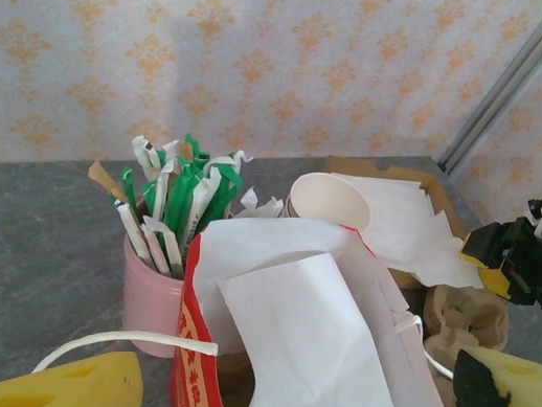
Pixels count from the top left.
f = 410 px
Question: Which is the far one, point 524,403 or point 57,126? Reply in plain English.
Answer: Of point 524,403 and point 57,126, the more distant from the viewpoint is point 57,126.

Question: Which has the larger depth value, point 389,340 or point 498,295? Reply in plain English.
Answer: Ranking point 389,340 and point 498,295 by depth, the farther comes out as point 498,295.

Question: distance from camera to point 437,115? (in centimetres) Reply in plain English.
Answer: The camera is separated from point 437,115 by 79.2 centimetres.

Question: Camera distance of point 264,19? (in centimetres) Reply in plain English.
Answer: From where the picture was taken, point 264,19 is about 55.0 centimetres away.

Question: Camera-to-point 403,236 range? (in centimetres) Reply in plain English.
Answer: The camera depth at point 403,236 is 63.6 centimetres.

